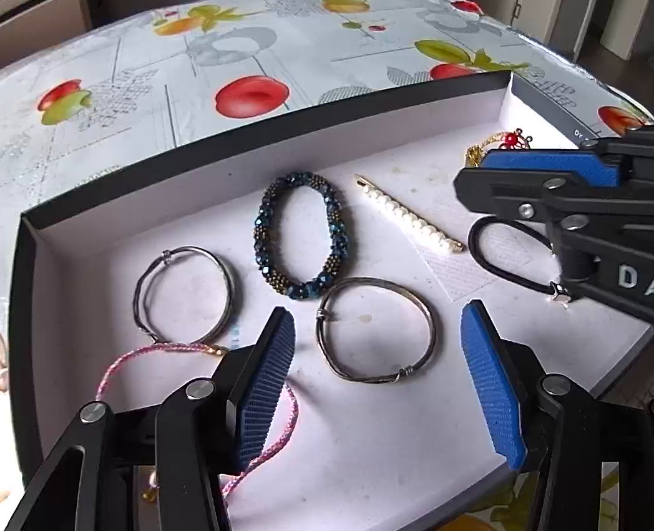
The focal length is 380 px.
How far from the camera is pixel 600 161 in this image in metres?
0.108

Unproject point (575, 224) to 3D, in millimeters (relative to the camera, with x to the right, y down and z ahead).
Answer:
(62, -9, 81)

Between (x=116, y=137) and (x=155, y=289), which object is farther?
(x=116, y=137)

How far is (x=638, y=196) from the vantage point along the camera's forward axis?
0.237ft

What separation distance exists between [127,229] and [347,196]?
113mm

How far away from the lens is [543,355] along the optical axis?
13.9cm

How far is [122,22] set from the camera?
0.377 m

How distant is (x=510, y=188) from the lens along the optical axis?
0.119 meters

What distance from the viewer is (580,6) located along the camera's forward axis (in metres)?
1.534

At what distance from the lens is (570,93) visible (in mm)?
264

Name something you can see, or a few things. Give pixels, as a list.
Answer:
- dark blue beaded bracelet (302, 237)
- thin metal bangle (377, 337)
- pink cord bracelet (161, 355)

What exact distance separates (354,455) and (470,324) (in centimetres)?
6.2

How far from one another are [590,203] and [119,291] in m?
0.186

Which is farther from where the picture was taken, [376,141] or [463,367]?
[376,141]

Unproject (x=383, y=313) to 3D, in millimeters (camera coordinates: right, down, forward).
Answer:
(23, 20, 154)

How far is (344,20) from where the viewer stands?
0.338 metres

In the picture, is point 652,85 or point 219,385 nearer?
point 219,385

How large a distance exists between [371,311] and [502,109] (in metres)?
0.170
